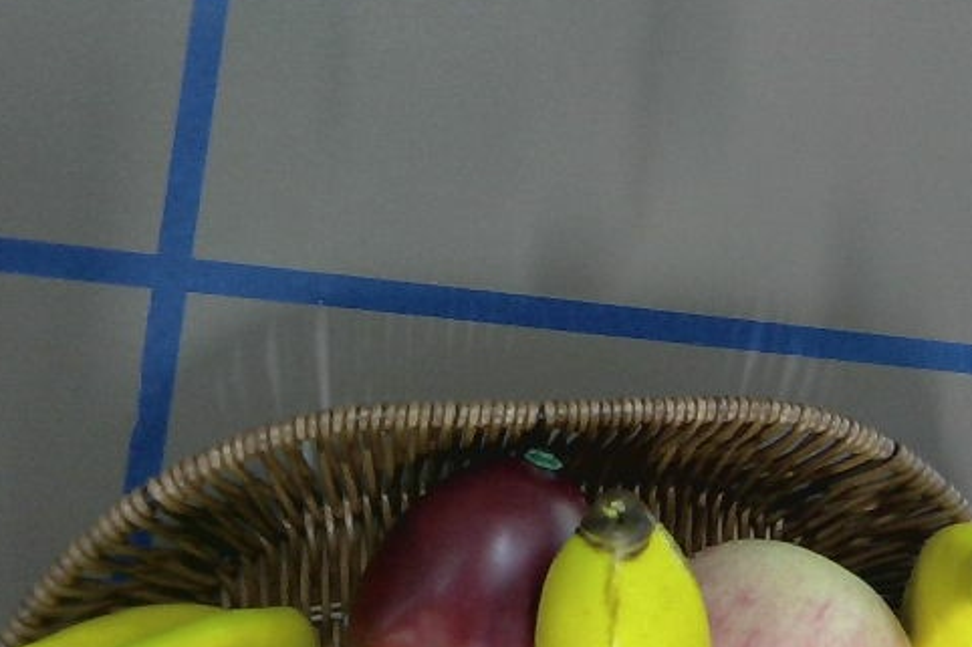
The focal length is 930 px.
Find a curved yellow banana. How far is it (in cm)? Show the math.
Position in the image: (620, 613)
Endpoints: (545, 584), (696, 584)
Size in pixels = 696 - 545 = 151 px
Actual size ≈ 3.3 cm
Distance = focal length × actual size / size in pixels = 930 × 3.3 / 151 = 20.3 cm
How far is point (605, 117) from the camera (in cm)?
29.3
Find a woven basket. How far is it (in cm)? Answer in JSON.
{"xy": [271, 519], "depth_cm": 26.5}
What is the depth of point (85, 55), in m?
0.268
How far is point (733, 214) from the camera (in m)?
0.301
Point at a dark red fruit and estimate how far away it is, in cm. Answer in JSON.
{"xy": [450, 589], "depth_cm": 22.8}
